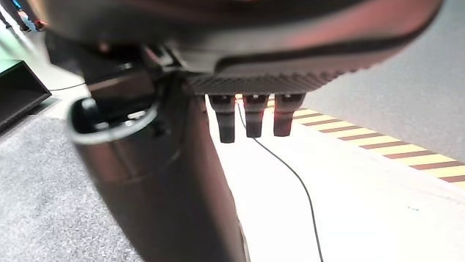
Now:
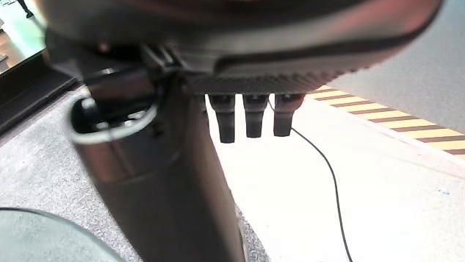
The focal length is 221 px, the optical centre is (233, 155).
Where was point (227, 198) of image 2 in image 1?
on the gripper
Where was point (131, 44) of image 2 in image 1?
on the gripper
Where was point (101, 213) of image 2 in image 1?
[64, 254]
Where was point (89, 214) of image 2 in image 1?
[51, 255]
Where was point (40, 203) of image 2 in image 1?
out of view
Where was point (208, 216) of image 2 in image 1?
on the gripper
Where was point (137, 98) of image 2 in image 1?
on the gripper
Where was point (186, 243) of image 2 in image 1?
on the gripper
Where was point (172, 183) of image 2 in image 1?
on the gripper
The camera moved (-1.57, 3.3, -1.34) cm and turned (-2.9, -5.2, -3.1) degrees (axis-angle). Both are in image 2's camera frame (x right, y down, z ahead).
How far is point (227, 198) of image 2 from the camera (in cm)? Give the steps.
Same point in image 1: it moves with the camera, so can't triangulate
Estimated depth: about 8.8 cm
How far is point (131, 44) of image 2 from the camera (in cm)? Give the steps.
Same point in image 1: it moves with the camera, so can't triangulate
Estimated depth: about 4.8 cm
